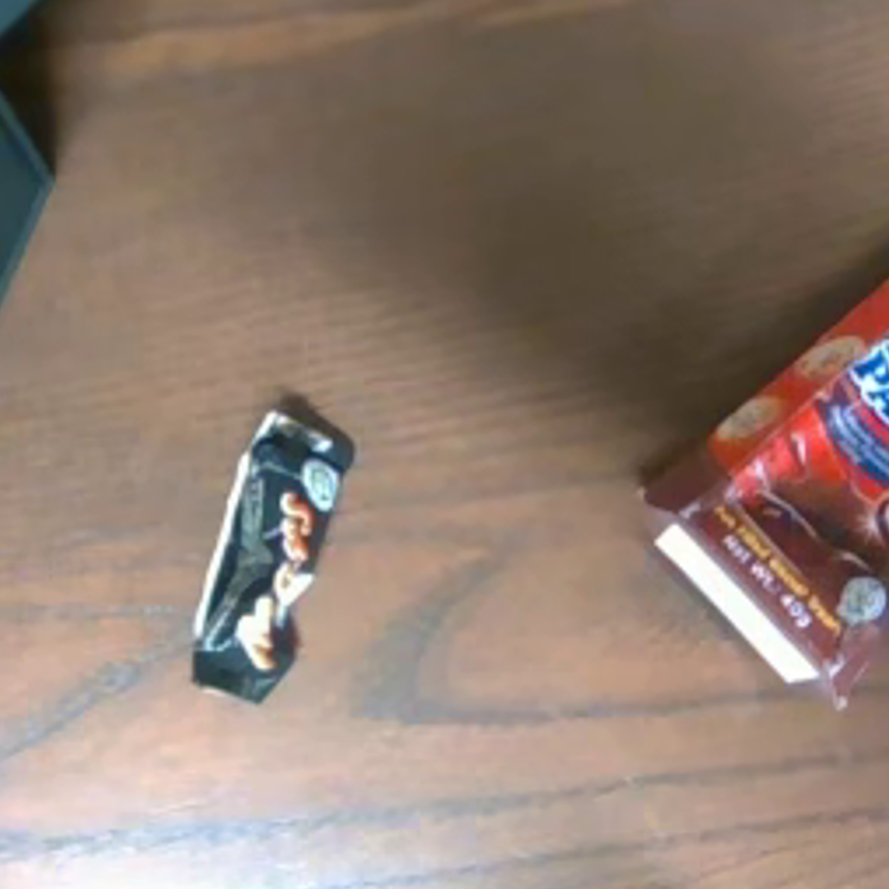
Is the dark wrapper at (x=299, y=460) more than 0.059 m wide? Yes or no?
No

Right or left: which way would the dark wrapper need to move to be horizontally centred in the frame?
Right

